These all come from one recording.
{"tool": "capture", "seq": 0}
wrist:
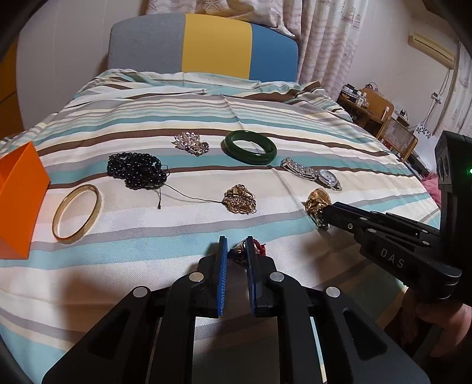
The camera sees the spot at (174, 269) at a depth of 108 mm.
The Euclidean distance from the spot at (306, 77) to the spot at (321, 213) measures 1321 mm.
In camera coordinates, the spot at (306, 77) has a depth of 1041 mm.
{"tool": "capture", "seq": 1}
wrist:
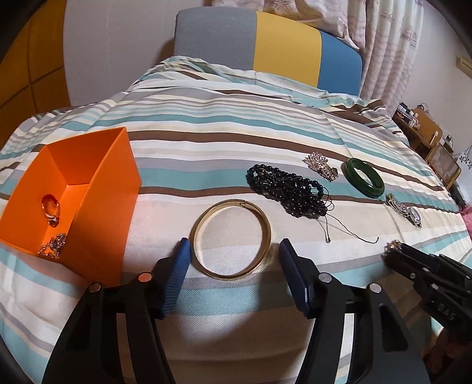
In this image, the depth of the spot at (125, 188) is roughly 112 mm.
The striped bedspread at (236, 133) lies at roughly 220 mm from the camera.
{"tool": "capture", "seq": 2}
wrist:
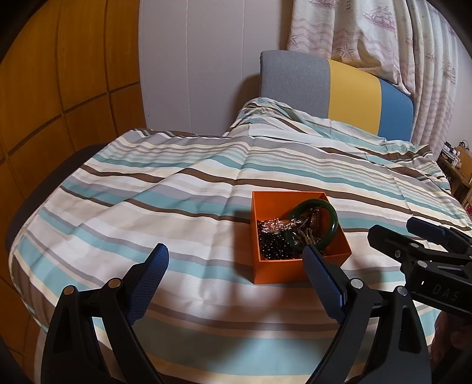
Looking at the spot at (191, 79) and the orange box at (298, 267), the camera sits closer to the orange box at (298, 267).
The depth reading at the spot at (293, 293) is 176 mm.
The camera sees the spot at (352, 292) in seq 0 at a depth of 115 mm.
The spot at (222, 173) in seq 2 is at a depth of 338 mm.
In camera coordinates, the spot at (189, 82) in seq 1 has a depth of 380 mm.
